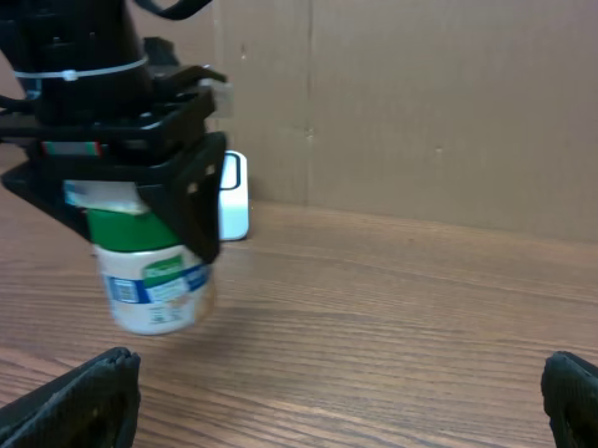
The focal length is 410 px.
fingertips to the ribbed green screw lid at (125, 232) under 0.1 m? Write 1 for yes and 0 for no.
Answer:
0
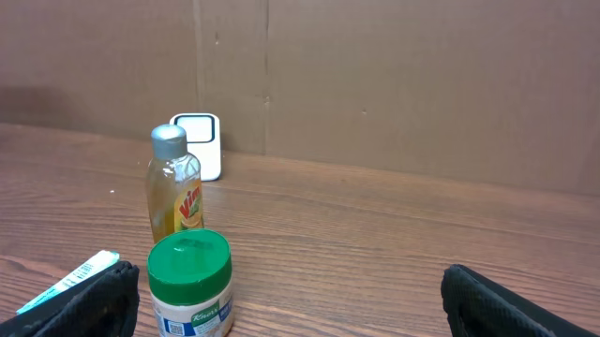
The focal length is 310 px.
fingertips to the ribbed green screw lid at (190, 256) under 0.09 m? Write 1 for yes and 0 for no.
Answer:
0
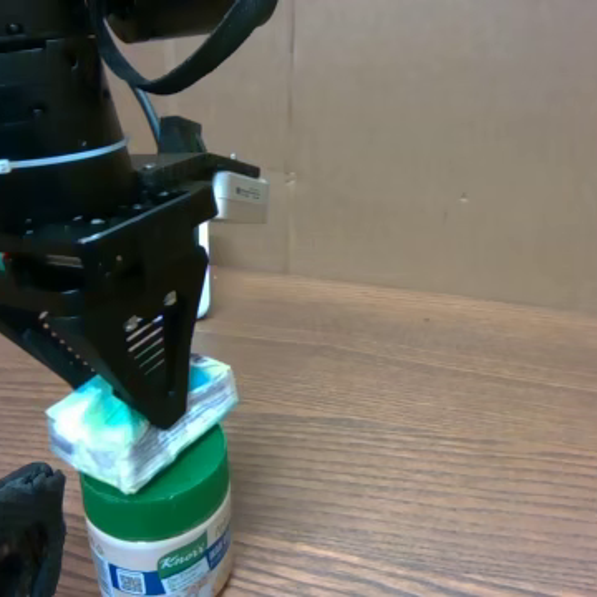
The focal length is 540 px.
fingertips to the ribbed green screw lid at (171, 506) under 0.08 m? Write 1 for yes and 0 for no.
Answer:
0
